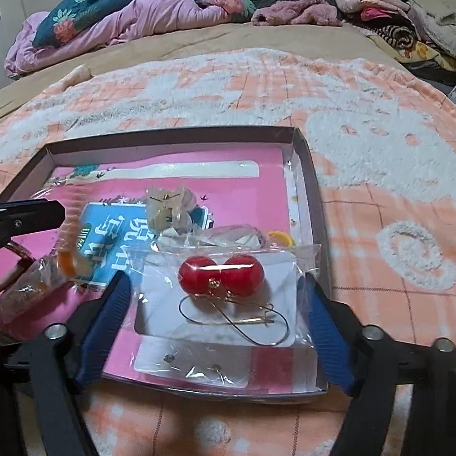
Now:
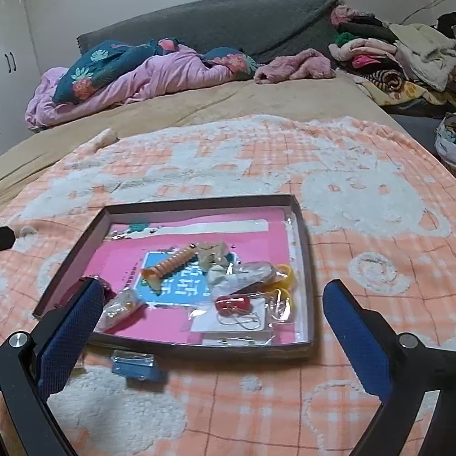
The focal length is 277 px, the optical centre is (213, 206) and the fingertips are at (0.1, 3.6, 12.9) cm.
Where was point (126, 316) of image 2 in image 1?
[38, 300]
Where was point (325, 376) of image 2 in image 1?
[335, 429]
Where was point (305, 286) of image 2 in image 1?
[317, 269]
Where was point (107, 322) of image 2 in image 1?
[13, 309]
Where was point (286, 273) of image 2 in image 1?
[284, 247]
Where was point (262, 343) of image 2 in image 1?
[237, 382]
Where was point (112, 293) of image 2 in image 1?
[29, 263]
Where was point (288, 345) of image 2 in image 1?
[283, 398]
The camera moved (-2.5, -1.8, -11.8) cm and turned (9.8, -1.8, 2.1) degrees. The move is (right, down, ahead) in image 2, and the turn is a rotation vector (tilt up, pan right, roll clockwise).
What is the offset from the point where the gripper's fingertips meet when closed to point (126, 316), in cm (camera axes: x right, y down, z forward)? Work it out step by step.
Match in image 1: (38, 300)
Lens distortion: too large to triangulate
Depth by eye ≈ 27.6 cm
Right of the camera ≈ -9.5 cm
Down from the camera ≈ 12.1 cm
Offset = (right, down, depth) - fingertips = (-9.5, 12.1, 27.6) - (0.1, 3.6, 12.9) = (-9.6, 8.5, 14.7) cm
Between the fingers? no
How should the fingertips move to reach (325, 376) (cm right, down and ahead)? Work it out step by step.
Match in image 1: (335, 429)
Lens distortion: too large to triangulate
Depth by eye ≈ 19.5 cm
Right of the camera ≈ 10.0 cm
Down from the camera ≈ 15.0 cm
Offset = (right, down, depth) - fingertips = (10.0, 15.0, 19.5) - (0.1, 3.6, 12.9) = (9.9, 11.4, 6.6) cm
Between the fingers? no
